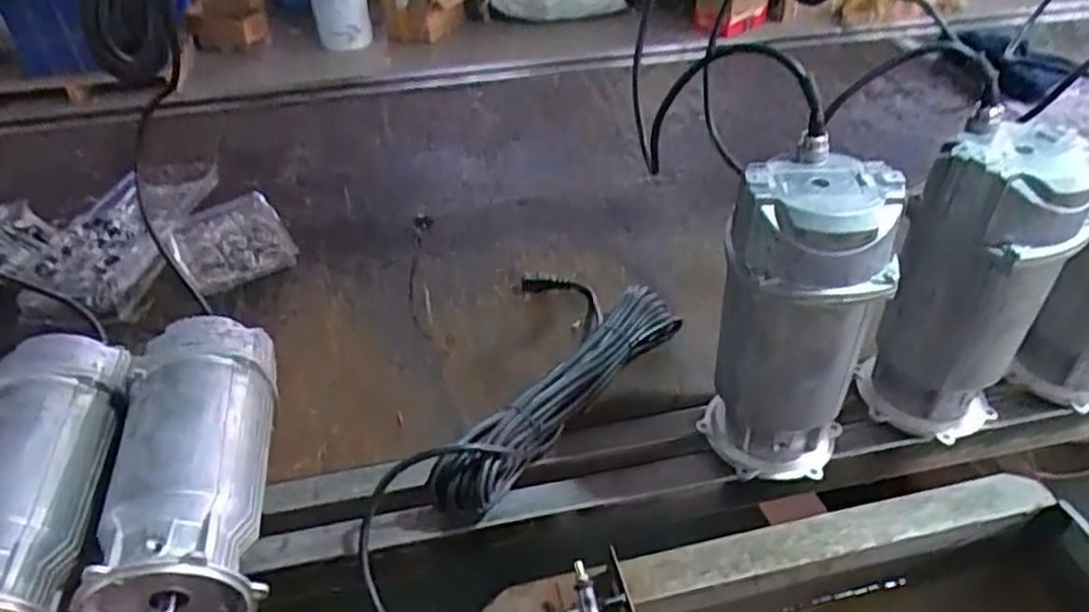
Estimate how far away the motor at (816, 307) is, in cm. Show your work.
Endpoints: (823, 133), (773, 481)
True size ≈ 31.7 cm
Size in the image = √((823 - 773)² + (481 - 133)²) = 352 px
Focal length ≈ 730 px
Distance = focal length × true size / size in the image = 730 × 31.7 / 352 = 65.7 cm
